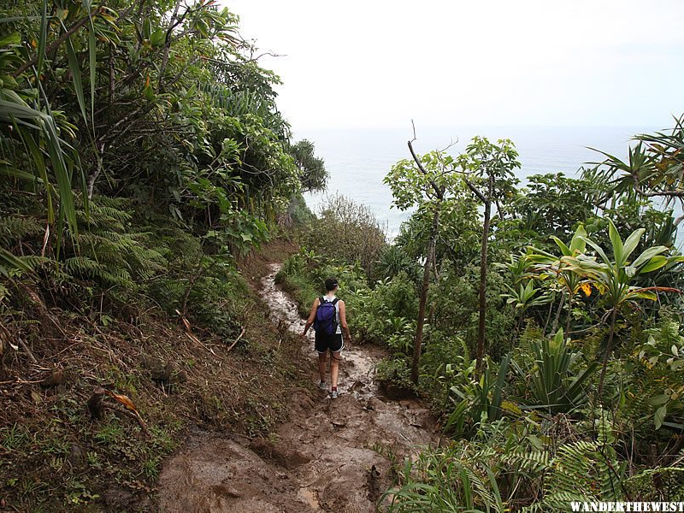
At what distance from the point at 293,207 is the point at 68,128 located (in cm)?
1432

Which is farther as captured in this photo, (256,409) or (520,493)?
(256,409)

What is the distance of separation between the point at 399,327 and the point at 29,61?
5.87 meters

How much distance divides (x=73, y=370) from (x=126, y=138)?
279 cm

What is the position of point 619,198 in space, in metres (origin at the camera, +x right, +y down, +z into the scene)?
(4.98, -1.04, 7.58)

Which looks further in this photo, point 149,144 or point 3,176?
point 149,144

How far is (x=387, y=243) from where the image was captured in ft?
43.4

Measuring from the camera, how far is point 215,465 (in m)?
2.94

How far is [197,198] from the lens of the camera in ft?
17.2

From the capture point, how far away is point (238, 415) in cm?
384

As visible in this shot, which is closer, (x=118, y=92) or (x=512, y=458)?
(x=512, y=458)

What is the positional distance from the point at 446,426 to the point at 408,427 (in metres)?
0.91

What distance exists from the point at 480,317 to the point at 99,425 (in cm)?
351

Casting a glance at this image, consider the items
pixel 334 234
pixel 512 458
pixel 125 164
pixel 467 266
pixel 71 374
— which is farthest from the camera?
pixel 334 234

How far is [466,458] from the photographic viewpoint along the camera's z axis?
113 inches

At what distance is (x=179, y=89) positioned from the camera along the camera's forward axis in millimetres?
4785

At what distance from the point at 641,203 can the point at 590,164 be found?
3.77ft

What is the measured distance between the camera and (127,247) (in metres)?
3.79

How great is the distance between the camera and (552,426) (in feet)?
8.77

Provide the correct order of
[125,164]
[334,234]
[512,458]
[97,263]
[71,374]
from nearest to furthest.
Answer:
1. [512,458]
2. [71,374]
3. [97,263]
4. [125,164]
5. [334,234]

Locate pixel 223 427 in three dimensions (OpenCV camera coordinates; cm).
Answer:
(-100, 144, 357)

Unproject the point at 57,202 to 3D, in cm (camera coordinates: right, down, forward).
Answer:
(-223, -43, 332)

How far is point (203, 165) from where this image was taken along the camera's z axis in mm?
6195
